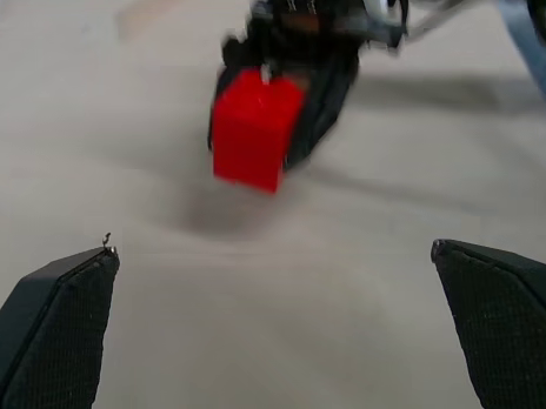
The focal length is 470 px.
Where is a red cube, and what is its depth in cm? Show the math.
Pixel: (254, 116)
Endpoints: (236, 181), (266, 81)
Apparent size = √((266 − 236)² + (181 − 81)²) = 104 px
Actual size ≈ 4.4 cm
Depth = focal length × actual size / apparent size = 470 × 4.4 / 104 = 19.9 cm
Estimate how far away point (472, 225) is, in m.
0.214
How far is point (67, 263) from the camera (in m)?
0.086
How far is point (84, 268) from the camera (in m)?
0.085
